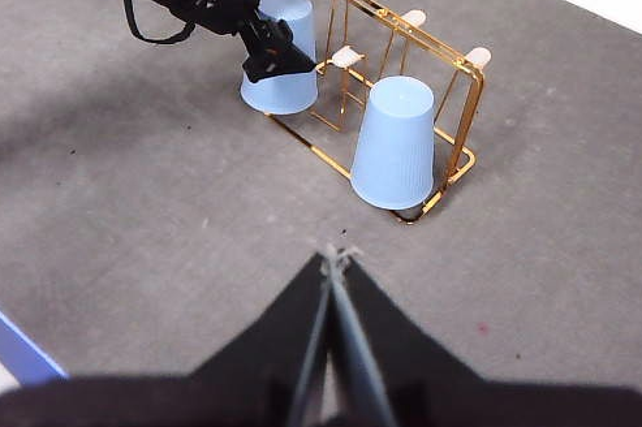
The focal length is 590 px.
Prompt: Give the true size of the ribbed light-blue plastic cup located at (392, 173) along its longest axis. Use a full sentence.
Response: The estimate for the length of the ribbed light-blue plastic cup located at (392, 173) is 4.9 in.

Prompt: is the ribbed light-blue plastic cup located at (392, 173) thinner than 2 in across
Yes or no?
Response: No.

